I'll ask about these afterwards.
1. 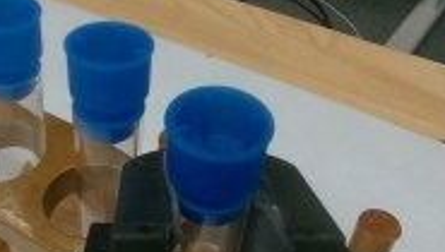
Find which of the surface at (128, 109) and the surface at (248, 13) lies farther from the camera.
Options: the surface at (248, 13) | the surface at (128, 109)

the surface at (248, 13)

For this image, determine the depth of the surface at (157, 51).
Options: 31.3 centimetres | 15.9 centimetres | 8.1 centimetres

31.3 centimetres

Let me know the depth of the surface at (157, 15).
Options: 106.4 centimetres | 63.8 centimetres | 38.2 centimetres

38.2 centimetres

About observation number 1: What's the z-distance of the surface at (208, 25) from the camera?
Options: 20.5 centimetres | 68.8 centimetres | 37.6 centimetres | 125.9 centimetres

37.6 centimetres

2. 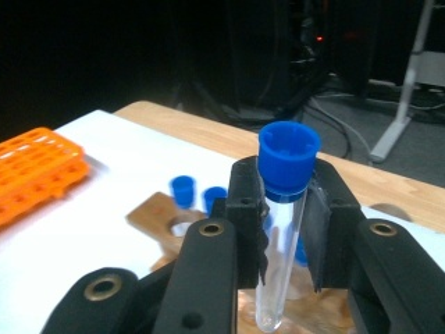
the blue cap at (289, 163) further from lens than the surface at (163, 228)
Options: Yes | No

No

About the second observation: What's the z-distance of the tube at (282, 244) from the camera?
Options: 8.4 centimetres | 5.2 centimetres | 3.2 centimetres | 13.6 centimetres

8.4 centimetres

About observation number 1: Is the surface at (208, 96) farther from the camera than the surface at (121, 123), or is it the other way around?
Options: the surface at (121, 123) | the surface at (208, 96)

the surface at (121, 123)

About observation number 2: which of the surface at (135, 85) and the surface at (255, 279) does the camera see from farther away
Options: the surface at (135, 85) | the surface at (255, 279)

the surface at (135, 85)

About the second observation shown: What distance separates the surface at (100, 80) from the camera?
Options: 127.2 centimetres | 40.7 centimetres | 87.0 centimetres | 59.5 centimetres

127.2 centimetres

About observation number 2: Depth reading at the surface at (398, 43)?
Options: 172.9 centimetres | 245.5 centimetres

172.9 centimetres

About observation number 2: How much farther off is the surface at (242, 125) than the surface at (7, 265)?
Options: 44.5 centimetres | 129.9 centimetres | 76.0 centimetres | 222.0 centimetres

129.9 centimetres

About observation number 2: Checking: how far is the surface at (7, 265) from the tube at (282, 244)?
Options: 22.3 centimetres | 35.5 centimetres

35.5 centimetres

